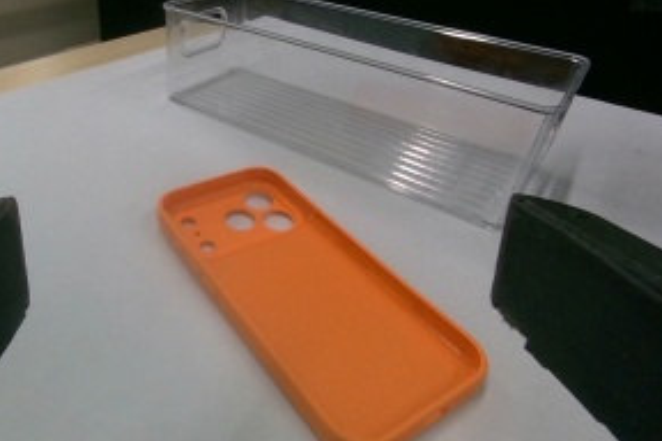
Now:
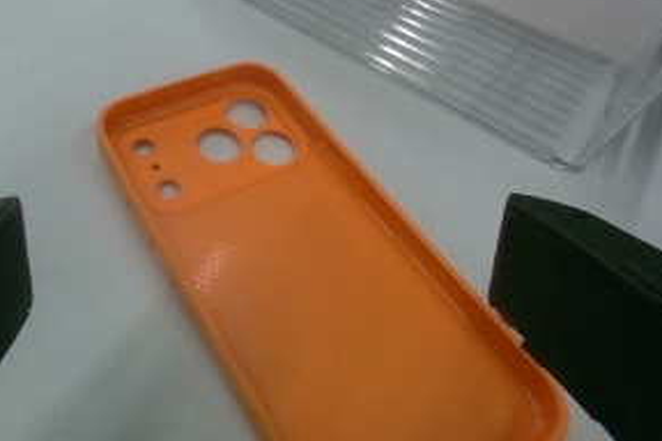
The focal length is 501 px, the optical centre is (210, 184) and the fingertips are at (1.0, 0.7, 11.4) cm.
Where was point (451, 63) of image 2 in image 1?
[405, 166]
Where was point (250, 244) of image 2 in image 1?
[266, 276]
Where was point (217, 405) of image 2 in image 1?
[251, 369]
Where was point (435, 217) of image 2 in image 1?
[397, 260]
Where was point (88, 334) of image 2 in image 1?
[158, 329]
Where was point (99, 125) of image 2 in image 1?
[159, 206]
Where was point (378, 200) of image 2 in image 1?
[353, 247]
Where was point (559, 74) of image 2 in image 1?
[484, 169]
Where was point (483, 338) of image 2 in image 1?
[434, 327]
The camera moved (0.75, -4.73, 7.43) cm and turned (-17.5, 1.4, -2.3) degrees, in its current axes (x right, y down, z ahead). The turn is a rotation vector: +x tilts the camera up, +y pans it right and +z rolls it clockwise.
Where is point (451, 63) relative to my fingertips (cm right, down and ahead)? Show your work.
Same point in image 1: (405, 166)
Lens distortion: small
Without the rotation = (405, 166) rotated by (17.5, -1.4, 2.3) degrees = (405, 15)
Parallax in y = 15 - 63 = -48 px
Pixels from centre = 15 - 184 = -169 px
Depth = (focal length · move down - pixels from centre · move ahead) / parallax = (501 · (-4.73) - (-169) · 7.43) / (-48) = (-2369.73 - (-1255.67)) / (-48) = -1114.06 / (-48) = 23.2 cm
Right of the camera = (x - centre x) · depth / focal length = (451 - 210) · 23.2 / 501 = 11.2 cm
Down from the camera = (y - centre y) · depth / focal length = (63 - 184) · 23.2 / 501 = -5.6 cm
Offset = (right, down, depth) - fingertips = (11.2, -5.6, 23.2) - (1.0, 0.7, 11.4) = (10.2, -6.3, 11.8) cm
Is that point where the fingertips would close? no
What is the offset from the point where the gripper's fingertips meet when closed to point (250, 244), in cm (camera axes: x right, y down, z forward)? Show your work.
Same point in image 1: (266, 276)
Lens distortion: small
Without the rotation = (266, 276) rotated by (17.5, -1.4, 2.3) degrees = (252, 124)
Parallax in y = 124 - 244 = -120 px
Pixels from centre = 124 - 184 = -60 px
Depth = (focal length · move down - pixels from centre · move ahead) / parallax = (501 · (-4.73) - (-60) · 7.43) / (-120) = (-2369.73 - (-445.8)) / (-120) = -1923.93 / (-120) = 16.0 cm
Right of the camera = (x - centre x) · depth / focal length = (250 - 210) · 16.0 / 501 = 1.3 cm
Down from the camera = (y - centre y) · depth / focal length = (244 - 184) · 16.0 / 501 = 1.9 cm
Offset = (right, down, depth) - fingertips = (1.3, 1.9, 16.0) - (1.0, 0.7, 11.4) = (0.3, 1.2, 4.6) cm
Is that point where the fingertips would close? no
